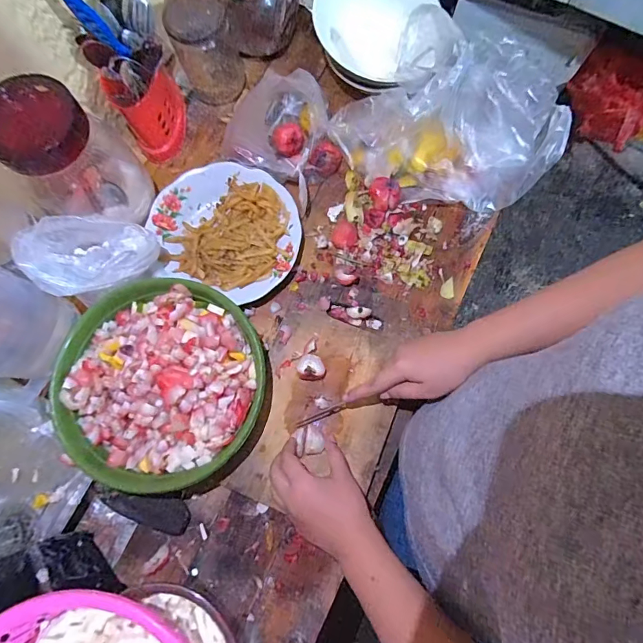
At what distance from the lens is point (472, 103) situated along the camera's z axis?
0.51 metres

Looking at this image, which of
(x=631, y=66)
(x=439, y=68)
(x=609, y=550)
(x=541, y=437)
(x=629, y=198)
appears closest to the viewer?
(x=609, y=550)

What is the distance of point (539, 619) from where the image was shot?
0.20 m

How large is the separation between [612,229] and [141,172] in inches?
59.98

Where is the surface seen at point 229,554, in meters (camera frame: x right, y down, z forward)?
(-0.113, 0.284, 0.518)

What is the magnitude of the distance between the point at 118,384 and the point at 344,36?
23.04 inches

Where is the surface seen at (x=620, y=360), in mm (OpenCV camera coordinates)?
(160, 20, 221)

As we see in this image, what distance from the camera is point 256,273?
565 millimetres

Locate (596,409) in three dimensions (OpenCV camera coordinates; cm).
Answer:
(14.6, 4.6, 22.1)

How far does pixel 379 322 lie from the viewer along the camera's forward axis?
0.57 metres

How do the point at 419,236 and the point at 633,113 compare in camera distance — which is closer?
the point at 419,236

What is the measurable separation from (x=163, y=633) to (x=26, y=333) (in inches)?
14.52

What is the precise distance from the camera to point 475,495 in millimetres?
325

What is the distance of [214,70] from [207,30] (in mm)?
138

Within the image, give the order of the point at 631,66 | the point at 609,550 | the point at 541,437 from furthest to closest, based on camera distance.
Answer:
the point at 631,66, the point at 541,437, the point at 609,550

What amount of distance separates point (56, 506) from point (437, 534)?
464mm

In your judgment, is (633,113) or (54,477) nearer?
(54,477)

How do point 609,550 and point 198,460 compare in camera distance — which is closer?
point 609,550

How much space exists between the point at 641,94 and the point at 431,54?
124.0cm

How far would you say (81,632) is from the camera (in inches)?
15.88

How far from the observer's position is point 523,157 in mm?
512

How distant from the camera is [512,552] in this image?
0.23 meters

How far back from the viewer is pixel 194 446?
0.48 m
